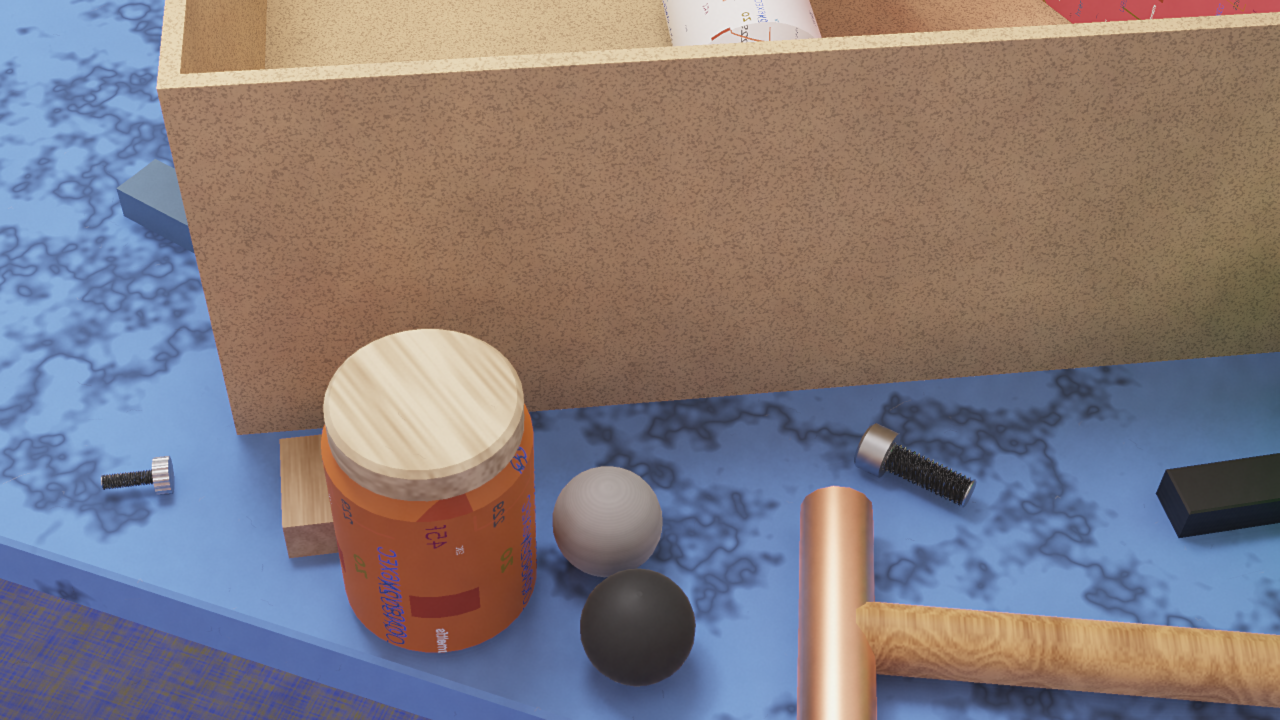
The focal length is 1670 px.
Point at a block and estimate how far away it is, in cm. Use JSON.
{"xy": [305, 498], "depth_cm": 60.7}
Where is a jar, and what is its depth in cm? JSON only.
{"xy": [431, 488], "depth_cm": 51.6}
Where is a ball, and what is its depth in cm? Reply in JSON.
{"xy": [637, 627], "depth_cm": 55.3}
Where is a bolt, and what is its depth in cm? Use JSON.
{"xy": [147, 477], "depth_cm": 62.4}
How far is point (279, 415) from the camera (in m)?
0.645
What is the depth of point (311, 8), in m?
0.832
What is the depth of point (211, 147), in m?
0.545
